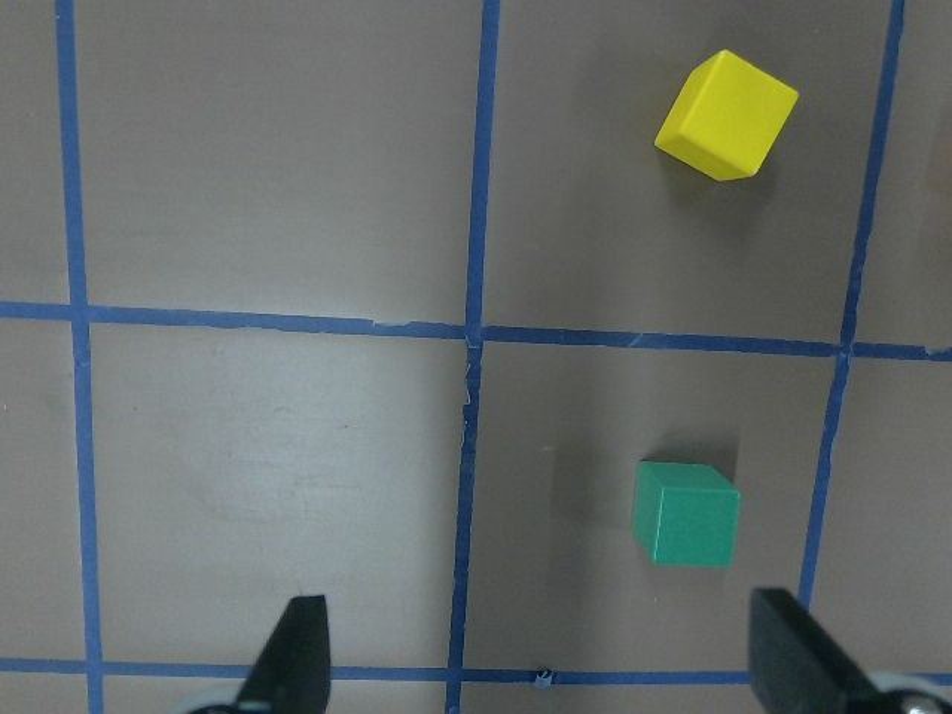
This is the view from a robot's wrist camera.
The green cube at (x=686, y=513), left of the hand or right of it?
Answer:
right
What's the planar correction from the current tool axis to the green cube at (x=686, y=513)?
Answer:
right: 0.108 meters and down: 0.062 meters
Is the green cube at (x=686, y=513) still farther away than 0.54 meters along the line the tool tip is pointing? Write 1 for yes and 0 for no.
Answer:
0
